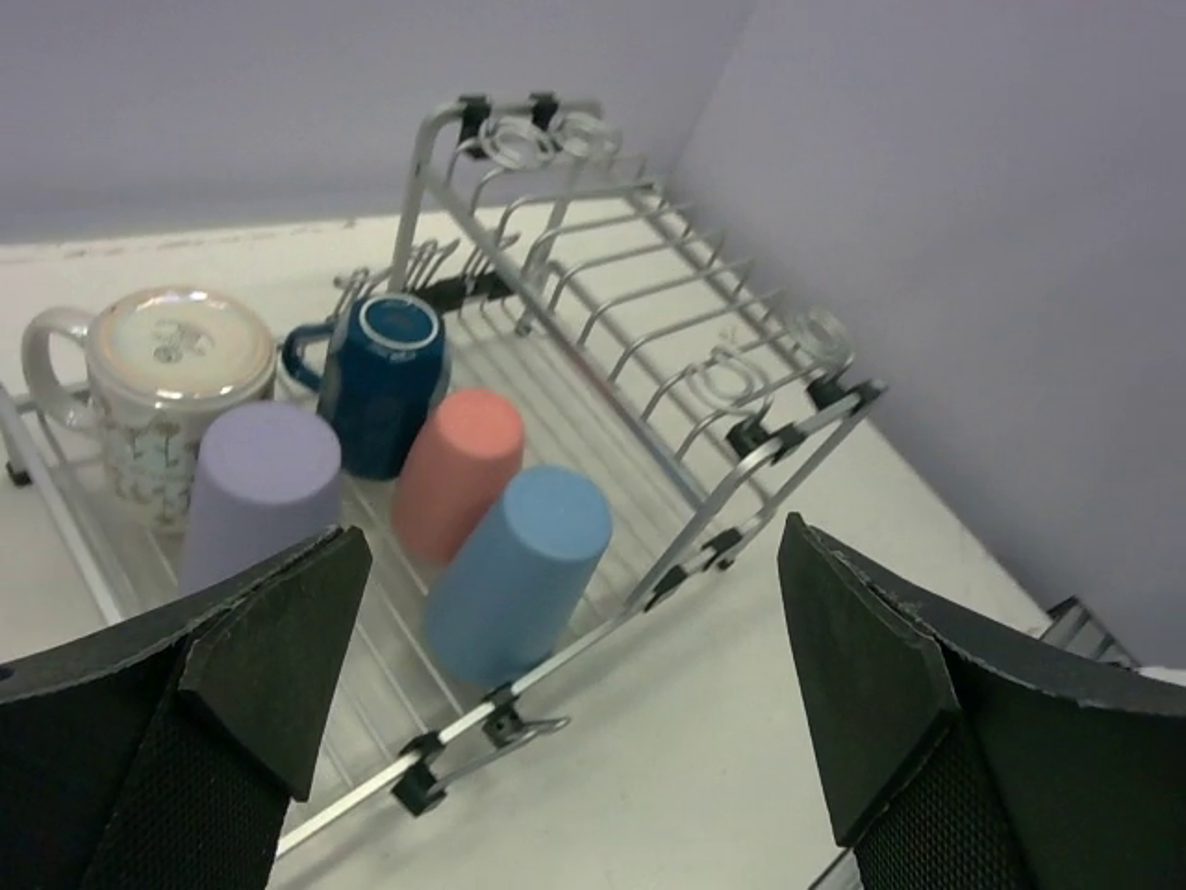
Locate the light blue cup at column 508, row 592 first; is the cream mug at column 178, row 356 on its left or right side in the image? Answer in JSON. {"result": "left"}
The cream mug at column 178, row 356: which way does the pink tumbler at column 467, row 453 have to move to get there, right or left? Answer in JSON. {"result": "left"}
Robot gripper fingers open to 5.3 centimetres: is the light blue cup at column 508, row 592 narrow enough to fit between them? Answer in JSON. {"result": false}
